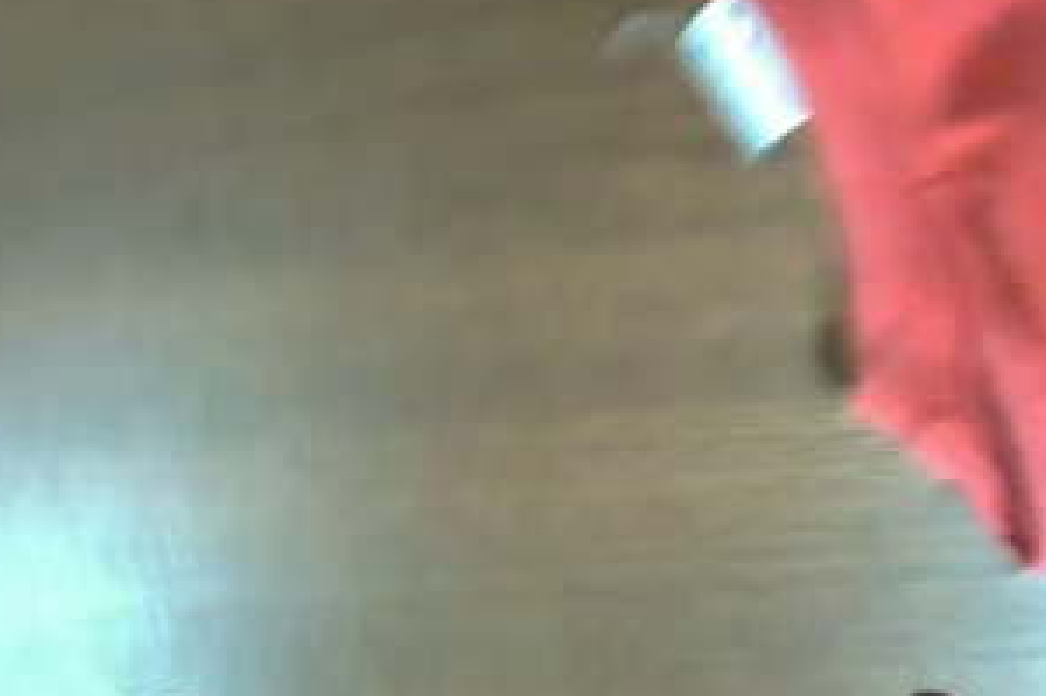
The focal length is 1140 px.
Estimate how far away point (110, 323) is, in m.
0.281
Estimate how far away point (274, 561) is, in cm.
30.5
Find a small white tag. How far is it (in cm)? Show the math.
Pixel: (729, 50)
Opposite edges: (703, 11), (786, 136)
Size in the image = sqrt((786 - 703)^2 + (136 - 11)^2) = 150 px
Real size ≈ 3.2 cm
Depth = focal length * real size / size in the image = 1140 * 3.2 / 150 = 24.3 cm
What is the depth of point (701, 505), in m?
0.285
